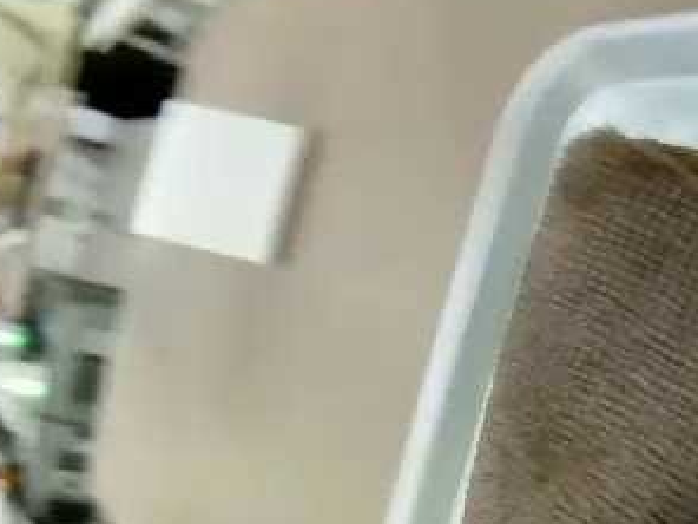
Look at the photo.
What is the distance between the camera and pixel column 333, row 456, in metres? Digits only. 0.509
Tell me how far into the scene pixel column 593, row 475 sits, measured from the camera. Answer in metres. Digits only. 0.100
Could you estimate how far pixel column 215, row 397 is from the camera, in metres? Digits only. 0.702
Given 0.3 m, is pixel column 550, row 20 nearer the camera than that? No
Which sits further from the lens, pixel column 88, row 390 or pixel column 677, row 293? pixel column 88, row 390
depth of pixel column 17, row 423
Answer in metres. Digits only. 2.208
